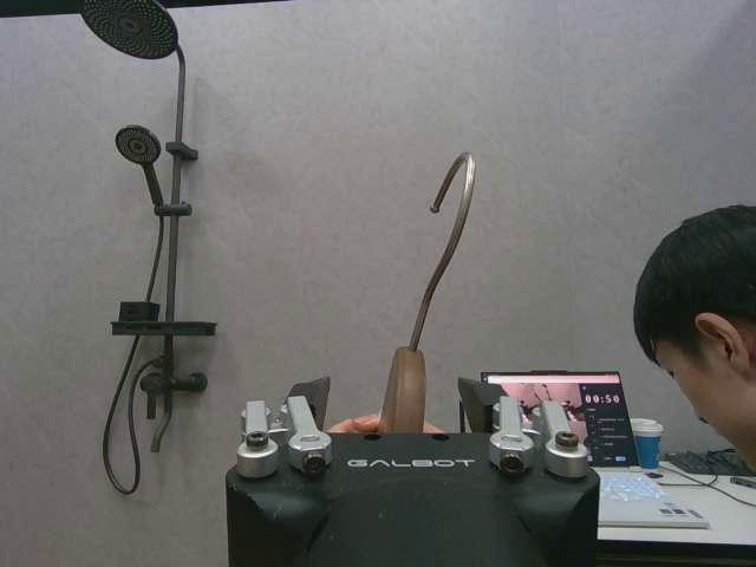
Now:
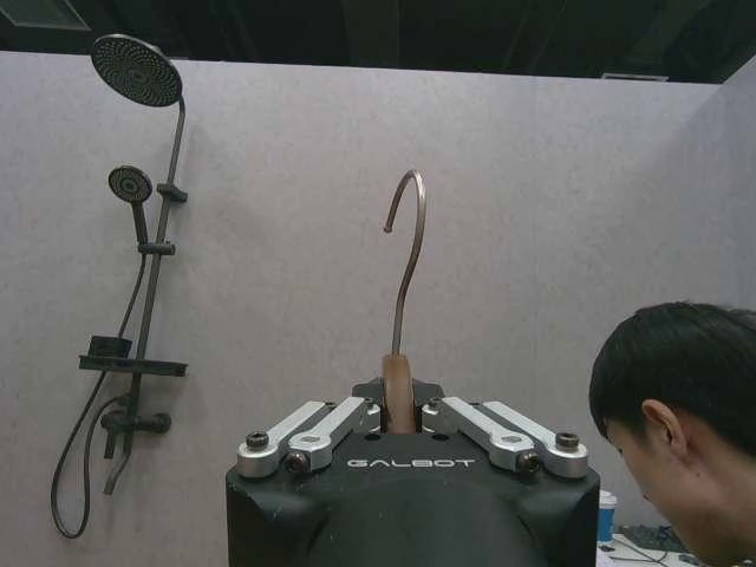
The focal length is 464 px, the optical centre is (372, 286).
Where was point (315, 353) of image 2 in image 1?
[343, 302]
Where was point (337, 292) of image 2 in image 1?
[359, 238]
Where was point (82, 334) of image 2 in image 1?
[110, 301]
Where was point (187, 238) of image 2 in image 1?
[202, 196]
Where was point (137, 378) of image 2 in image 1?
[169, 340]
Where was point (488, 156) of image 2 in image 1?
[508, 80]
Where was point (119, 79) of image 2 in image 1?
[112, 32]
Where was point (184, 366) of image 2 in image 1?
[213, 325]
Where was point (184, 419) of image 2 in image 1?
[220, 377]
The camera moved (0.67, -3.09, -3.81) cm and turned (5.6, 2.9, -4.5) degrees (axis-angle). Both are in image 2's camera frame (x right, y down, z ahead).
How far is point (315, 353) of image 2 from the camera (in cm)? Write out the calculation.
Same point in image 1: (343, 302)
Lens distortion: small
With the camera's turn undone = (343, 302) rotated by (-5.6, -2.9, 4.5) degrees = (316, 345)
Disparity in y = 345 − 353 = -8 px, too small to triangulate
Estimated depth ≈ 142.2 cm
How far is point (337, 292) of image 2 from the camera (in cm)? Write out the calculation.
Same point in image 1: (359, 238)
Lens distortion: small
With the camera's turn undone = (359, 238) rotated by (-5.6, -2.9, 4.5) degrees = (338, 282)
Disparity in y = 282 − 292 = -10 px
Pixels from centre = 282 − 286 = -4 px
Depth = (focal length × move down − pixels from centre × move ahead) ÷ disparity = (464 × (-3.09) − (-4) × (-3.81)) ÷ (-10) = (-1433.76 − 15.24) ÷ (-10) = -1449 ÷ (-10) = 144.9 cm
